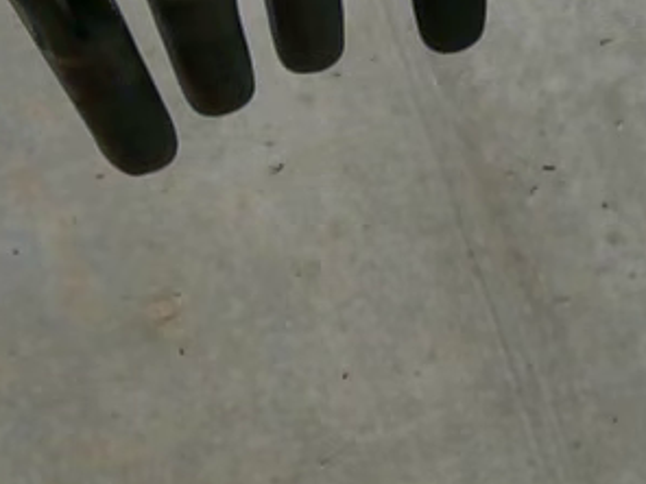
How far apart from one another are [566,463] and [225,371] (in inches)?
10.84

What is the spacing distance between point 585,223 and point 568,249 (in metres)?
0.027

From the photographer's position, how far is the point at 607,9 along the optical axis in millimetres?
730

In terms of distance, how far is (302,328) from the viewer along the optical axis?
669mm

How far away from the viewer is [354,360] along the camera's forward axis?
66.5 cm

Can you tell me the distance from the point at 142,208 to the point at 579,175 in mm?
348

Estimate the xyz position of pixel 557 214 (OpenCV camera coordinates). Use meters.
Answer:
(0.193, -0.023, 0.692)

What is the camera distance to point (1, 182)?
2.256 feet

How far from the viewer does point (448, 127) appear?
70.6 centimetres

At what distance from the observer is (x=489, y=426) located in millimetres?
655

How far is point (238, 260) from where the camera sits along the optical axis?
679 millimetres

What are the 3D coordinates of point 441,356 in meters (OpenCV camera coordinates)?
(0.094, 0.090, 0.666)

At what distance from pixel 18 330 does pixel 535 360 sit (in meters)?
0.391

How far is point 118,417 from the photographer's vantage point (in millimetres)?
653

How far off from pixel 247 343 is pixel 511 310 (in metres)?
0.209

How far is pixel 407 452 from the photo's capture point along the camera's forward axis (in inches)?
25.60

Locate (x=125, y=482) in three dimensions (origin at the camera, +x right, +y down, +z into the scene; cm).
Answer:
(-14.4, 17.8, 64.3)

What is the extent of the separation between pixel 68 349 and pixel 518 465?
0.351 meters
